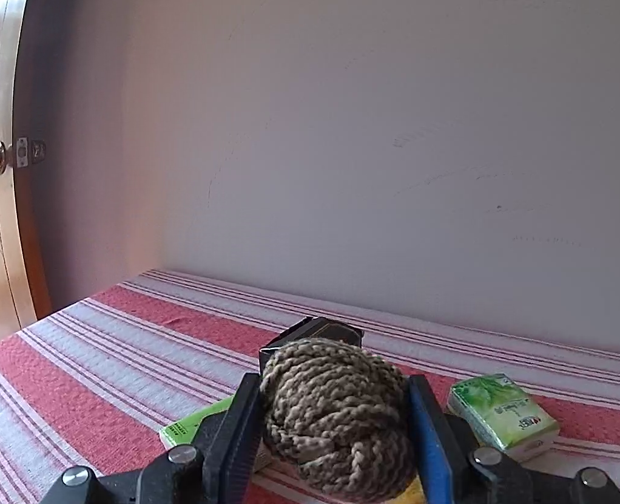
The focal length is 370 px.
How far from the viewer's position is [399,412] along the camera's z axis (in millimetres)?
93

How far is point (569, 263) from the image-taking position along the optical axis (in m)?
0.33

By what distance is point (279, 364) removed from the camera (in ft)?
0.35

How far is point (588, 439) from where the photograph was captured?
0.20 m

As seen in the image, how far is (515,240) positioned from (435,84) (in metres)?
0.18

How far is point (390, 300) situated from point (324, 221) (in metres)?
0.12

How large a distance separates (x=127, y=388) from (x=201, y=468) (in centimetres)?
24.2

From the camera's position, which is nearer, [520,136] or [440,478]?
[440,478]

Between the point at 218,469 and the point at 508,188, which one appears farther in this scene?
the point at 508,188

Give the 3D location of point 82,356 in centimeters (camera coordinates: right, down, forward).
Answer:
(-22.4, 9.6, 30.6)

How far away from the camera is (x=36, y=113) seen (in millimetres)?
655

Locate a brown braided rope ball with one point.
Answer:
[338,416]

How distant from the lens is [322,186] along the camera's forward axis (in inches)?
17.10

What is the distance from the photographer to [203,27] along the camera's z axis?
448 mm

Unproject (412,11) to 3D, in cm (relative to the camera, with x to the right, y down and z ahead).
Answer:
(10.7, -26.8, 33.8)

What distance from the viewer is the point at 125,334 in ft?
1.16

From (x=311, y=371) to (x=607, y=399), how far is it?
32.0 centimetres

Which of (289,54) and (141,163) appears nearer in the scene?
(289,54)

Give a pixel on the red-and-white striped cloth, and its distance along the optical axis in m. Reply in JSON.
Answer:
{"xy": [25, 428], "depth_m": 0.199}
